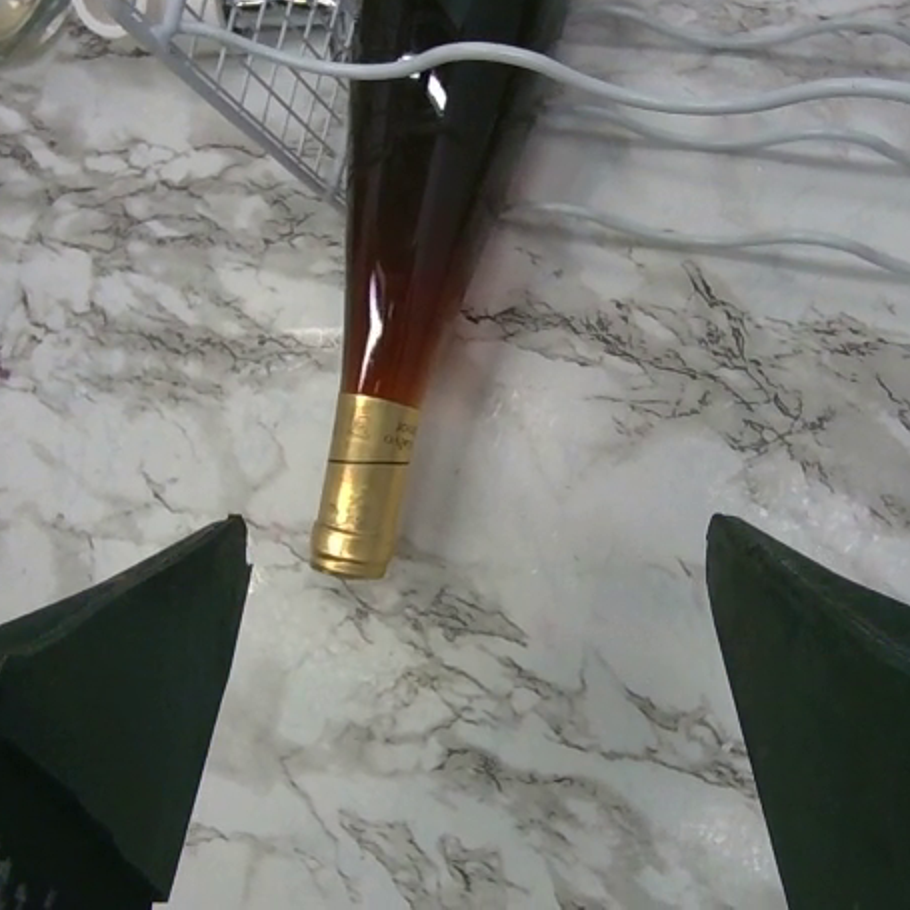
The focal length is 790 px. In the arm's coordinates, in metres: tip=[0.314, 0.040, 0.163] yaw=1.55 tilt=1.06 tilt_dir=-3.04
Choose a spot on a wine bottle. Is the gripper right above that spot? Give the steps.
Wine bottle: at (433, 141)
Spot straight below the gripper: (581, 555)
Gap right in the image ≈ -0.035 m
Gap up in the image ≈ 0.134 m
Image right, in the arm's axes = (cos(yaw), sin(yaw)) = (cos(1.55), sin(1.55)) = (0.021, 1.000)
Image up, in the arm's axes = (-sin(yaw), cos(yaw)) = (-1.000, 0.021)
Move = gap right × image right + gap up × image up = -0.035 × (0.021, 1.000) + 0.134 × (-1.000, 0.021) = (-0.135, -0.032) m
Goal = tip + move = (0.314, 0.040) + (-0.135, -0.032) = (0.179, 0.008) m
Length of the move = √((-0.135)² + (-0.032)²) = 0.139 m
Lined up (within 0.02 m)? 0.139 ≥ 0.02, so no
